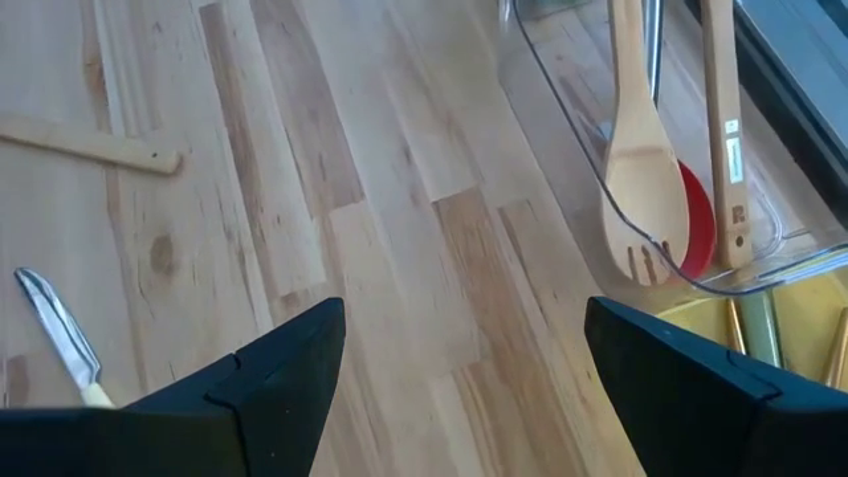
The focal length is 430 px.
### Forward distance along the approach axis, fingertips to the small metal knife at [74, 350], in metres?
0.147 metres

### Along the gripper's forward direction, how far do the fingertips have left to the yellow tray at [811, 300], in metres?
0.162 metres

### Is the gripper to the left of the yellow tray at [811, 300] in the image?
yes

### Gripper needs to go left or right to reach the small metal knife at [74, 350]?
left

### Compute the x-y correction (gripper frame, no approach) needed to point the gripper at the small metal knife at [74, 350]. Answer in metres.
left by 0.253 metres, then down by 0.116 metres

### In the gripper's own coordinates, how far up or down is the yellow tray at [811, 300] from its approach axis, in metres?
down by 0.085 metres

